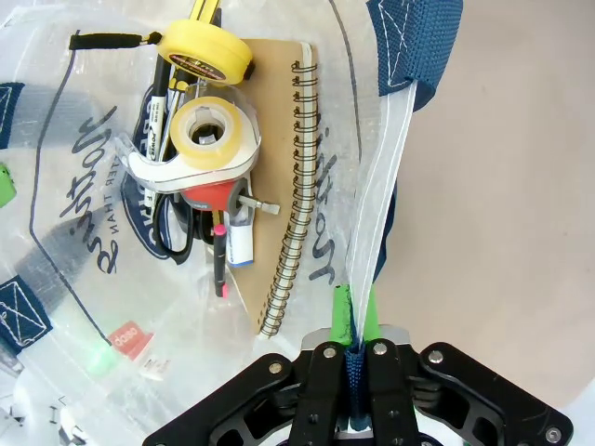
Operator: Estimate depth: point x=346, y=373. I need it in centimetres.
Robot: 9.8 centimetres.
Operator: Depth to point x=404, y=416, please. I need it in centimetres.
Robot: Around 6.9 centimetres.
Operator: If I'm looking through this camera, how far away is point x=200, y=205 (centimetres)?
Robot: I'd estimate 17.6 centimetres.
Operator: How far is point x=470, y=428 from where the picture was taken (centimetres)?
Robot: Its depth is about 7.8 centimetres.
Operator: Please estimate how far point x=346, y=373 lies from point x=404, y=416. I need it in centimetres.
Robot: I get 3.0 centimetres.
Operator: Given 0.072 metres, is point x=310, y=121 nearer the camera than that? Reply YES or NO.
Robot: NO
